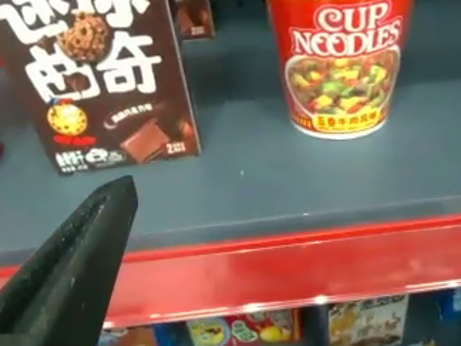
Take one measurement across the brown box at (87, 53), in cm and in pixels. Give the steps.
Actual size ≈ 7.7 cm
Edges: (10, 71), (173, 34)
Apparent size = √((173 - 10)² + (71 - 34)²) = 167 px
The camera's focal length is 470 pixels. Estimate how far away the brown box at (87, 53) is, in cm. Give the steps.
Distance from the camera = focal length · actual size / apparent size = 470 · 7.7 / 167 = 21.7 cm
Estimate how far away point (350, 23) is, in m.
0.207
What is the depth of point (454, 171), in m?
0.234
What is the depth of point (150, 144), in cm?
24.8
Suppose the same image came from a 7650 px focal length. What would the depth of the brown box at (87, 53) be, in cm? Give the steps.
Distance from the camera = focal length · actual size / apparent size = 7650 · 7.7 / 167 = 352.7 cm
